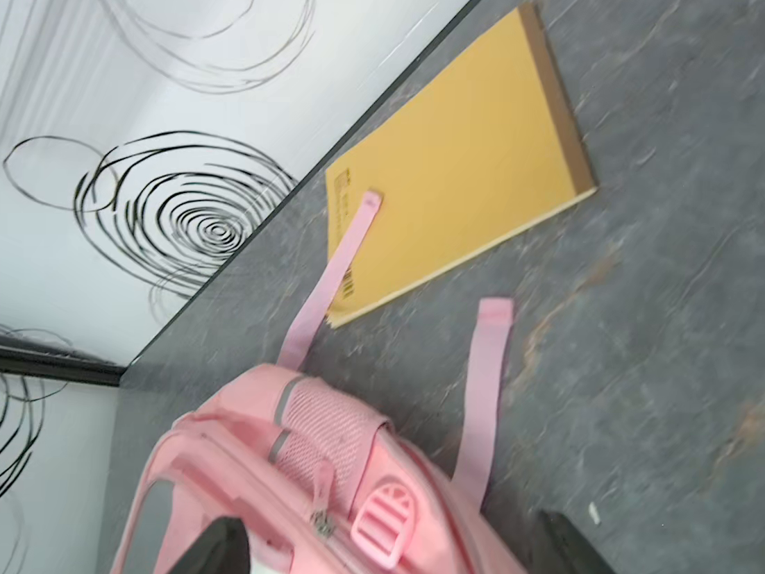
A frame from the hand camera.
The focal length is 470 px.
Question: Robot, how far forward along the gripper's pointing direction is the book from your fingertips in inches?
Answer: 11.6 inches

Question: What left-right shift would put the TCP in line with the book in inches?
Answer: right 3.0 inches

